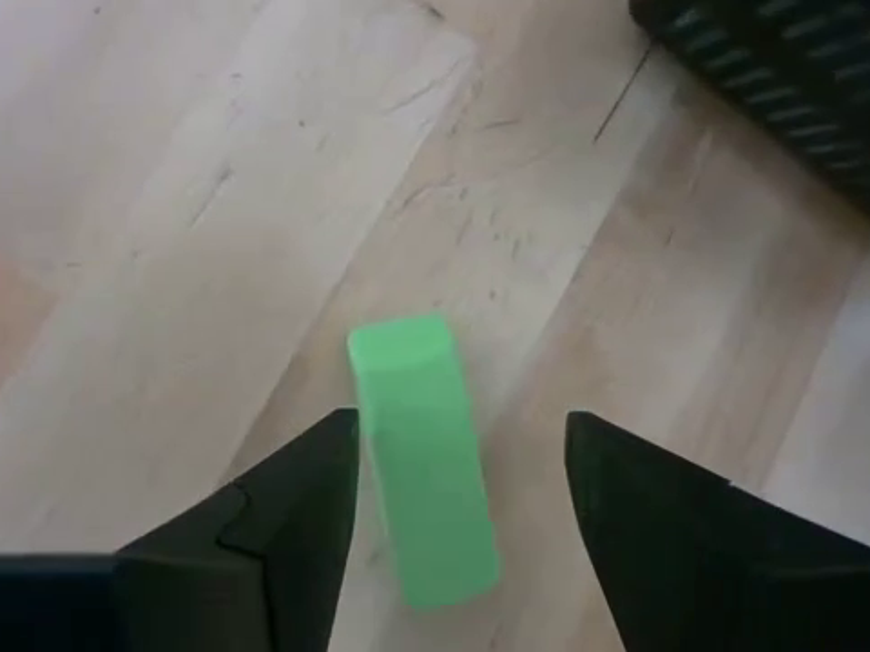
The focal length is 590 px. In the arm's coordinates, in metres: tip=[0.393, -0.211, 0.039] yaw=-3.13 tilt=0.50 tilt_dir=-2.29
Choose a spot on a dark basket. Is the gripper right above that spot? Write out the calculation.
Dark basket: pixel (852, 73)
Spot straight below the gripper: (434, 423)
Gap right in the image ≈ 0.074 m
Gap up in the image ≈ 0.070 m
Image right, in the arm's axes = (cos(yaw), sin(yaw)) = (cos(-3.13), sin(-3.13)) = (-1.000, -0.012)
Image up, in the arm's axes = (-sin(yaw), cos(yaw)) = (0.012, -1.000)
Move = gap right · image right + gap up · image up = 0.074 · (-1.000, -0.012) + 0.070 · (0.012, -1.000) = (-0.073, -0.071) m
Goal = tip + move = (0.393, -0.211) + (-0.073, -0.071) = (0.320, -0.282) m
Length of the move = √((-0.073)² + (-0.071)²) = 0.102 m
Lined up (within 0.02 m)? 0.102 ≥ 0.02, so no
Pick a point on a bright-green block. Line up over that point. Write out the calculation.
Bright-green block: pixel (417, 428)
Spot straight below the gripper: (434, 423)
Gap right in the image ≈ -0.003 m
Gap up in the image ≈ -0.001 m
Image right, in the arm's axes = (cos(yaw), sin(yaw)) = (cos(-3.13), sin(-3.13)) = (-1.000, -0.012)
Image up, in the arm's axes = (-sin(yaw), cos(yaw)) = (0.012, -1.000)
Move = gap right · image right + gap up · image up = -0.003 · (-1.000, -0.012) + (-0.001) · (0.012, -1.000) = (0.003, 0.001) m
Goal = tip + move = (0.393, -0.211) + (0.003, 0.001) = (0.396, -0.210) m
Length of the move = √(0.003² + 0.001²) = 0.003 m
Lined up before moving (within 0.02 m)? 0.003 < 0.02, so yes
